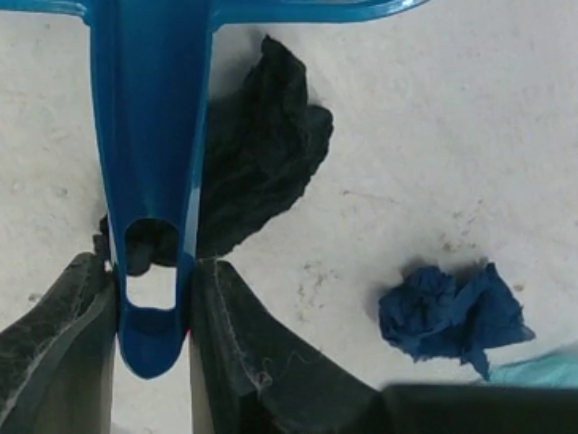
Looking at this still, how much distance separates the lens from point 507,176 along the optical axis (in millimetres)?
256

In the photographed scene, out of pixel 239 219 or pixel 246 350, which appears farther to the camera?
pixel 239 219

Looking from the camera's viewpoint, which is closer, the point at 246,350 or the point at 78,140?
the point at 246,350

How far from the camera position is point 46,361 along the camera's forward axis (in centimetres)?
8.0

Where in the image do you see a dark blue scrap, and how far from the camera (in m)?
(450, 312), 0.260 m

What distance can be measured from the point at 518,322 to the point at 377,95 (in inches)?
3.86

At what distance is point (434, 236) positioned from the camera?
0.263m

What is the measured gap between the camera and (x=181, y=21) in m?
0.111

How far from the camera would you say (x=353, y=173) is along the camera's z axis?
0.238 m

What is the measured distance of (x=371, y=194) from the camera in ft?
0.805

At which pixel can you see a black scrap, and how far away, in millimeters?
(262, 141), 207 millimeters

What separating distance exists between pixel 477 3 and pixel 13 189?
0.153 meters

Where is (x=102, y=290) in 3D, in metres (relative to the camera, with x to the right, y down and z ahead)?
(-0.030, 0.012, 0.108)

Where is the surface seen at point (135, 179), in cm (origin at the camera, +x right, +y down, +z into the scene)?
(-2.7, -0.7, 12.0)

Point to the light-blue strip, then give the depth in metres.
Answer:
(551, 363), 0.314 metres

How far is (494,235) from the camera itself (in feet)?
0.887

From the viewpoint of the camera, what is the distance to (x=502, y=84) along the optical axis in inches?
9.16

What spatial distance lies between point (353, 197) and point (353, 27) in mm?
61

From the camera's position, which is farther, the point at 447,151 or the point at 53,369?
the point at 447,151

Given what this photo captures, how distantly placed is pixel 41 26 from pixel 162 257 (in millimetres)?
96
